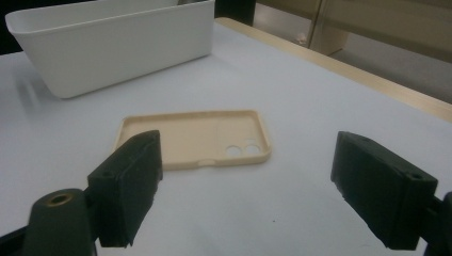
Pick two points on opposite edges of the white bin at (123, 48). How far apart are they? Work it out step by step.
Real size ≈ 25.6 cm
Edges: (27, 56), (212, 32)
Size in pixels = sqrt((212 - 27)^2 + (56 - 32)^2) = 187 px
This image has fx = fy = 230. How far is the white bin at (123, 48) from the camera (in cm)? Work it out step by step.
Depth = focal length * real size / size in pixels = 230 * 25.6 / 187 = 31.5 cm
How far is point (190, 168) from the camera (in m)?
0.235
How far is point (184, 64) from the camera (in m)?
0.400
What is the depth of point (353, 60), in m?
1.939
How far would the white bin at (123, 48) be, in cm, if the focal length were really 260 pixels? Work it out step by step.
Depth = focal length * real size / size in pixels = 260 * 25.6 / 187 = 35.6 cm
